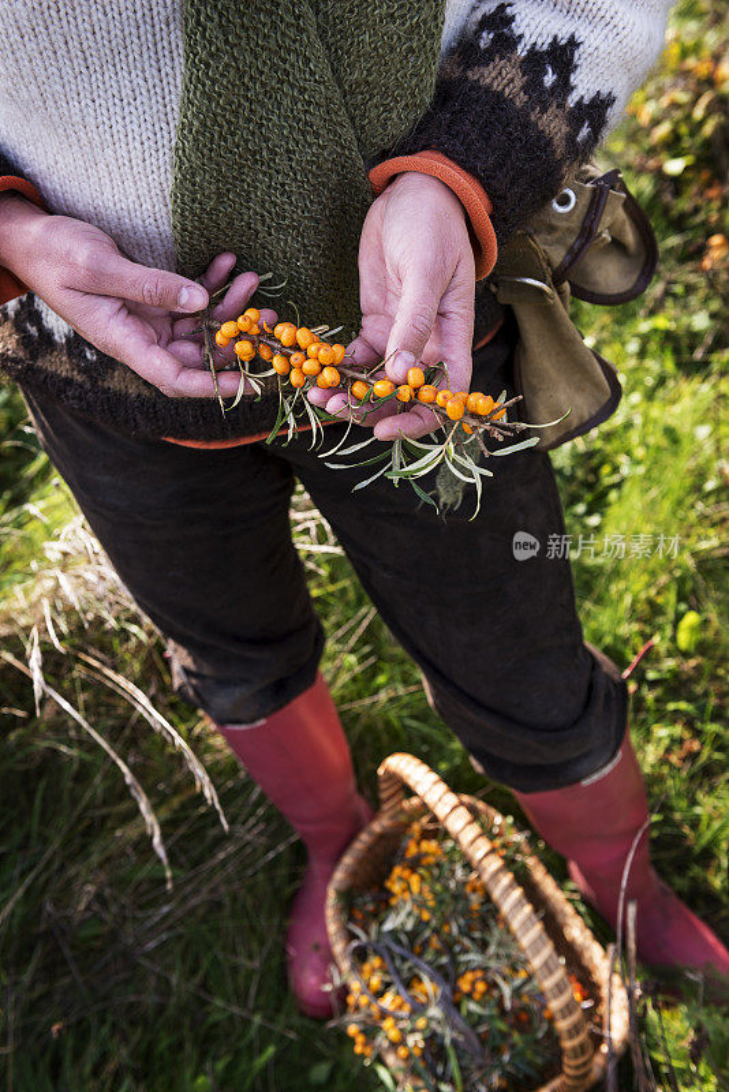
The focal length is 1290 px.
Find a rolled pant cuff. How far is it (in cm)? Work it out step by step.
Location: (552, 745)
Opposite edges: (474, 763), (627, 713)
Span in pixels = sqrt((627 - 474)**2 + (763 - 713)**2) = 161 px
Physical span ~ 13.7 cm
Depth = focal length * physical span / span in pixels = 1290 * 13.7 / 161 = 109.8 cm
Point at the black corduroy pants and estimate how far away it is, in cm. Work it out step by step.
Location: (399, 561)
Opposite edges: (38, 434), (624, 688)
Span in pixels = sqrt((624 - 38)**2 + (688 - 434)**2) = 639 px
Physical span ~ 51.2 cm
Depth = focal length * physical span / span in pixels = 1290 * 51.2 / 639 = 103.4 cm
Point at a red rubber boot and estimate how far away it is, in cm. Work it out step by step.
Location: (316, 815)
Opposite edges: (299, 698), (321, 1017)
Span in pixels = sqrt((321 - 299)**2 + (1017 - 698)**2) = 320 px
Physical span ~ 33.5 cm
Depth = focal length * physical span / span in pixels = 1290 * 33.5 / 320 = 135.0 cm
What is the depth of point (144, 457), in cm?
97.3
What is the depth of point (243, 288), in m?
0.856
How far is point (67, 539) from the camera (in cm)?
163.3
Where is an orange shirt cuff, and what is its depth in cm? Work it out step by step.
Location: (462, 191)
Opposite edges: (396, 156), (497, 249)
Span in pixels = sqrt((497 - 396)**2 + (249 - 156)**2) = 137 px
Physical span ~ 8.8 cm
Depth = focal length * physical span / span in pixels = 1290 * 8.8 / 137 = 82.9 cm
